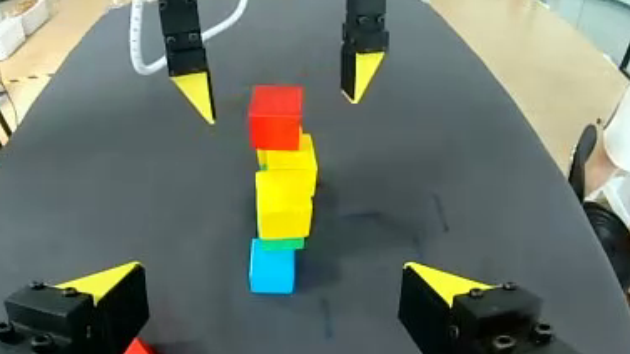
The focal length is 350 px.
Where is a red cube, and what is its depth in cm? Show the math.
Location: (273, 106)
Opposite edges: (276, 85), (276, 149)
Span in pixels = 149 - 85 = 64 px
Actual span ≈ 3.9 cm
Depth = focal length × actual span / span in pixels = 350 × 3.9 / 64 = 21.3 cm
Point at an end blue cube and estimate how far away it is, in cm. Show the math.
Location: (269, 266)
Opposite edges: (249, 266), (294, 266)
Span in pixels = 294 - 249 = 45 px
Actual span ≈ 3.0 cm
Depth = focal length × actual span / span in pixels = 350 × 3.0 / 45 = 23.3 cm
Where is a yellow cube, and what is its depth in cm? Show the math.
Location: (284, 207)
Opposite edges: (284, 172), (284, 237)
Span in pixels = 237 - 172 = 65 px
Actual span ≈ 3.8 cm
Depth = focal length × actual span / span in pixels = 350 × 3.8 / 65 = 20.5 cm
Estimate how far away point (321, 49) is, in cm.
49.8
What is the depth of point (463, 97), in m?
0.417
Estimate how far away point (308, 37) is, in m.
0.523
